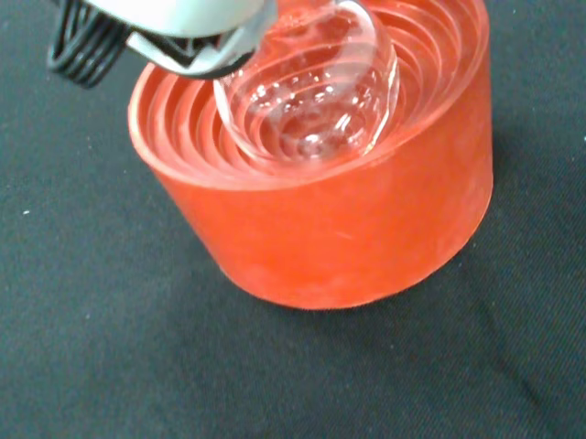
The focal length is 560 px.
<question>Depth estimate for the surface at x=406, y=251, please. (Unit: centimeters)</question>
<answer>around 13.9cm</answer>
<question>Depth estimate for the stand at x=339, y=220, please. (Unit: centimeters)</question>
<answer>around 12.5cm</answer>
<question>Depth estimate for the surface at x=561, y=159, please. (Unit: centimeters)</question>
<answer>around 16.4cm</answer>
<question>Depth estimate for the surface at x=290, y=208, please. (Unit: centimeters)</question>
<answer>around 12.1cm</answer>
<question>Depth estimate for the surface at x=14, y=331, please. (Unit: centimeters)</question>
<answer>around 18.1cm</answer>
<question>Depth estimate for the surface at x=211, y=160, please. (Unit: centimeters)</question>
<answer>around 14.8cm</answer>
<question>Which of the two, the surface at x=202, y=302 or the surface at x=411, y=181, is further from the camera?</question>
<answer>the surface at x=202, y=302</answer>
